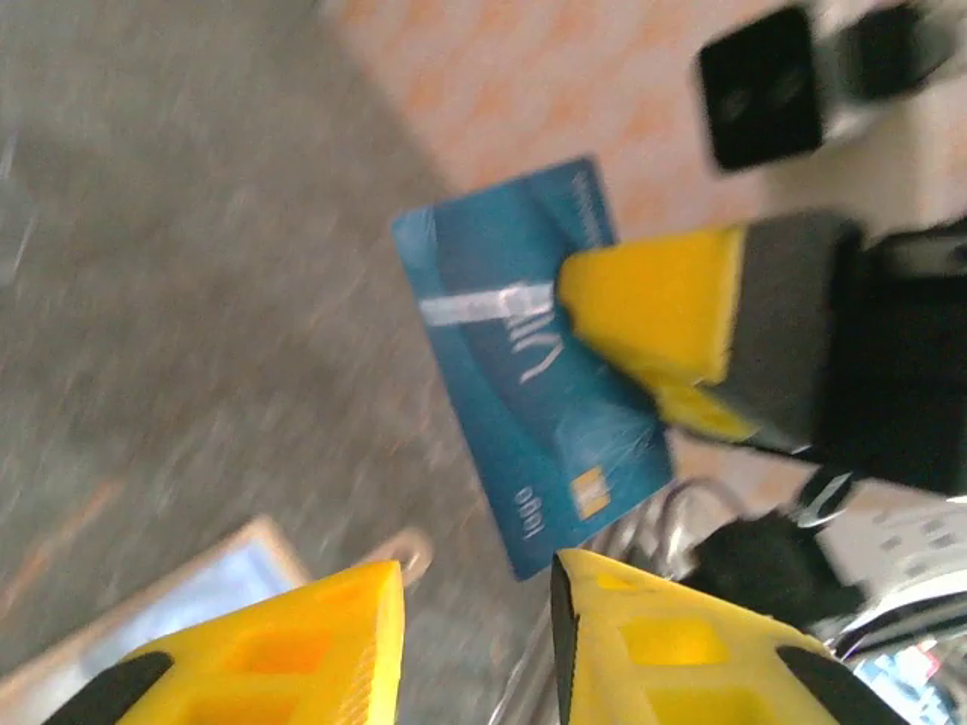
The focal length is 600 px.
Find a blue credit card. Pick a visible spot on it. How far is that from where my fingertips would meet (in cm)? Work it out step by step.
Where the fingertips would meet: pixel (483, 583), depth ≈ 9.4 cm
Blue credit card: pixel (565, 437), depth ≈ 14.0 cm
Forward = object depth − fingertip depth = 14.0 − 9.4 = 4.6 cm
Right of the fingertips ≈ 2.0 cm
Down from the fingertips ≈ -1.7 cm
Total distance = √(forward² + right² + down²) = √(4.6² + 2.0² + (-1.7)²) = 5.3 cm
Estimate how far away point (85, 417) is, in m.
0.23
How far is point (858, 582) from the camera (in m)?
0.35
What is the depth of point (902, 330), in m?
0.14
